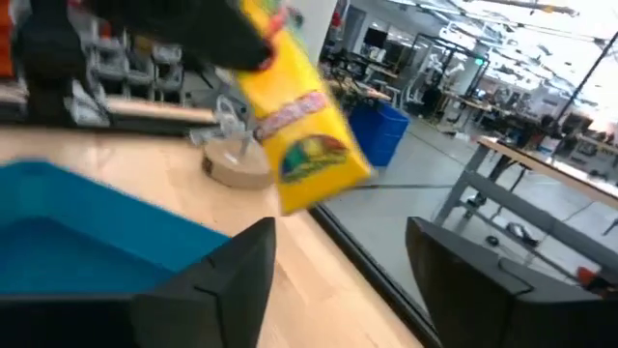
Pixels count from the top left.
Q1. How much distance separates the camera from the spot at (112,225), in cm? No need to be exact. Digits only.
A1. 34

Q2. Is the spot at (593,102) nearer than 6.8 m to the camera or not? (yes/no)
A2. Yes.

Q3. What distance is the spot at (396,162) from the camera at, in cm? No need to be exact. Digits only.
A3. 380

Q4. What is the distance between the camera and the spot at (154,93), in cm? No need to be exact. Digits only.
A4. 209

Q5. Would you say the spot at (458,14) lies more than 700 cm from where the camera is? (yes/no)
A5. No.

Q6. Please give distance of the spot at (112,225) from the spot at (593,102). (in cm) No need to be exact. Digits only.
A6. 502

